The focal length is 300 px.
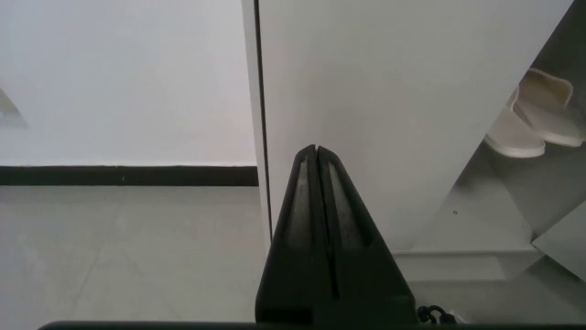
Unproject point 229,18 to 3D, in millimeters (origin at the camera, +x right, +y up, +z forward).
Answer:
(-106, 257, 517)

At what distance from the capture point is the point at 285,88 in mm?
284

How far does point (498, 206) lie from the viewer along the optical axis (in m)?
0.612

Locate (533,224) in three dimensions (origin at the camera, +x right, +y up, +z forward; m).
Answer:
(0.463, -0.107, 0.570)

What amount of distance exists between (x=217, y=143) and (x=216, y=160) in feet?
0.190

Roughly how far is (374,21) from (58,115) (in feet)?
2.345

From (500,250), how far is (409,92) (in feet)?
1.437

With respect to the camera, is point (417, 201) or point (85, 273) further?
point (85, 273)

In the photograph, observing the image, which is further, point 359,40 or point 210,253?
point 210,253

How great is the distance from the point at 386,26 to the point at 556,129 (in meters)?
0.344

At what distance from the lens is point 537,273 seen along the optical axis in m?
0.681

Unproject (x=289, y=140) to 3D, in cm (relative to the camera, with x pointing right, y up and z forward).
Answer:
(-0.2, 3.0, 33.1)

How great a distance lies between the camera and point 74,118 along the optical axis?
666 millimetres

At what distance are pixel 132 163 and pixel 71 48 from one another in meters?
0.293

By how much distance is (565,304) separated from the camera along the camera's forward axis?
2.095ft

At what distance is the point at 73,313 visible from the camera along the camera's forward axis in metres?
0.599

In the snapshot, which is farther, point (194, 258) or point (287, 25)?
point (194, 258)

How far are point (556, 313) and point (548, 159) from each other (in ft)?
1.125

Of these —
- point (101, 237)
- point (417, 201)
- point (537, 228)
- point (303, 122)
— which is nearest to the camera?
point (303, 122)

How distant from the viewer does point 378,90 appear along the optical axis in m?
0.290

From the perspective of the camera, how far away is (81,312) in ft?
1.993

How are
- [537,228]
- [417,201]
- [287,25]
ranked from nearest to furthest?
[287,25] < [417,201] < [537,228]

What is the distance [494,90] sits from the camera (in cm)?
29.6
